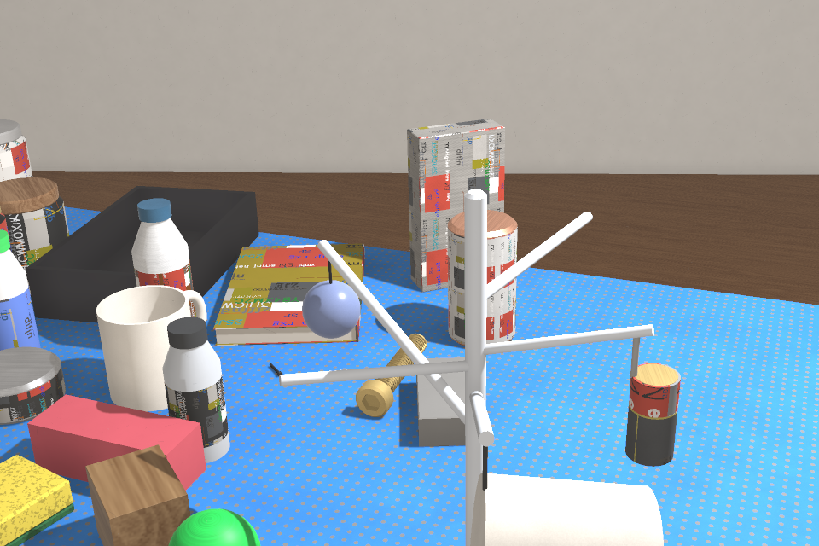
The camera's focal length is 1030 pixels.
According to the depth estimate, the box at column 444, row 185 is 107.4 centimeters from the camera.
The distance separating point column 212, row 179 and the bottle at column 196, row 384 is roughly 311.5 centimeters.
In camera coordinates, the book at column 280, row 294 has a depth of 107.5 centimeters.
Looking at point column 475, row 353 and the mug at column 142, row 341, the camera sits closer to point column 475, row 353.
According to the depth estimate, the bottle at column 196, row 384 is 80.3 centimeters from the camera.
